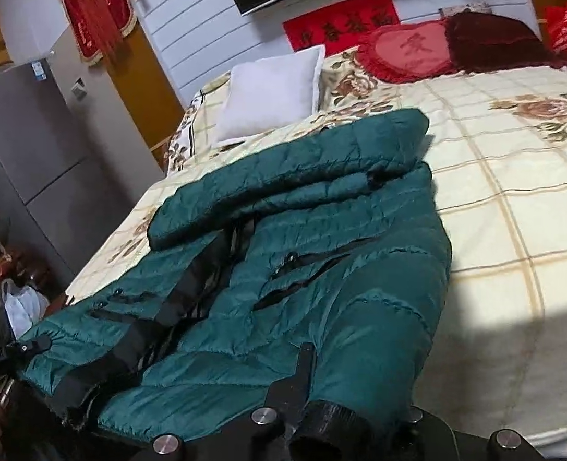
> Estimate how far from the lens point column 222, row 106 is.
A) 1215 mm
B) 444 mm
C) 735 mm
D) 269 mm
A)
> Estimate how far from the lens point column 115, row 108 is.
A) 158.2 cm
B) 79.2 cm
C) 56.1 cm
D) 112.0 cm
A)
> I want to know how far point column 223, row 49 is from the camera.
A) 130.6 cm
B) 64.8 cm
A)
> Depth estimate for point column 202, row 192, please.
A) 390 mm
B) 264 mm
A)
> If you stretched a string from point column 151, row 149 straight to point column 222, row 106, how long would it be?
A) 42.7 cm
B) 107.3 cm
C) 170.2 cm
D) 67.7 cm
D)
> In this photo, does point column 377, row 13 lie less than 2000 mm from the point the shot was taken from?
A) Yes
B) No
A)
